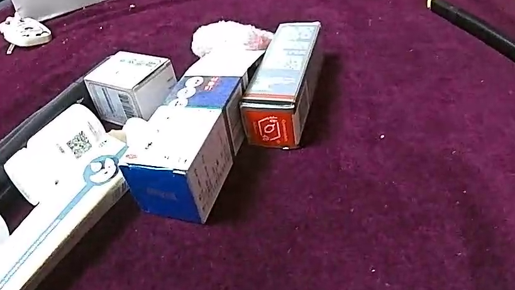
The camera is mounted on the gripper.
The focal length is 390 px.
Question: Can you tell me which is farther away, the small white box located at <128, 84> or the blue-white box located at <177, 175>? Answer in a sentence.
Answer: Of the two, the small white box located at <128, 84> and the blue-white box located at <177, 175>, the farther is the small white box.

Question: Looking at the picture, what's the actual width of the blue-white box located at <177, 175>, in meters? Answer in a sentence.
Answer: The blue-white box located at <177, 175> is approximately 0.04 metres in width.

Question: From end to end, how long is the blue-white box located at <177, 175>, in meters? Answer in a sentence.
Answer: Lengthwise, the blue-white box located at <177, 175> comes in at around 0.08 metres.

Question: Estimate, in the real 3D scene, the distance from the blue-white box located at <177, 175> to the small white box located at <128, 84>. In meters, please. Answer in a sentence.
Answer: The estimated distance from the small white box located at <128, 84> to the blue-white box located at <177, 175> is 0.08 metres.

